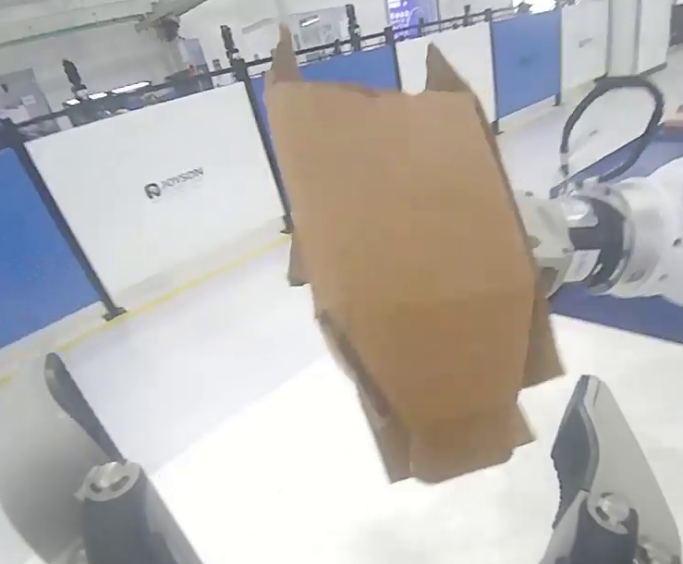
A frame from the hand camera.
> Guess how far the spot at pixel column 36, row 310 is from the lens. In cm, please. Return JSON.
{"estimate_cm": 280.6}
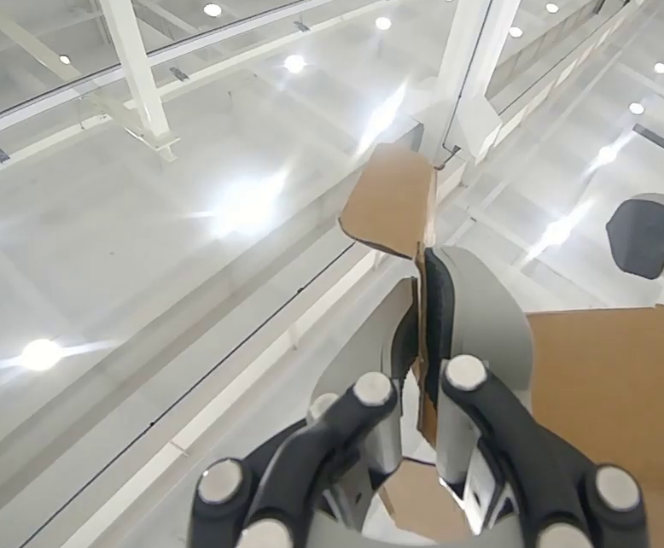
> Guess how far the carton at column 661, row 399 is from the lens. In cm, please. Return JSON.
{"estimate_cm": 12.2}
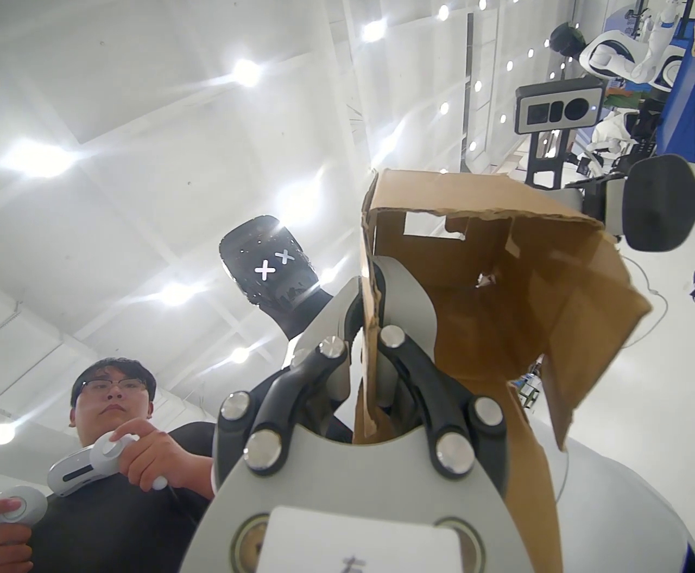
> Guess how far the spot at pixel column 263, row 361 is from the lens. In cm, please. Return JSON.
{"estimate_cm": 458.6}
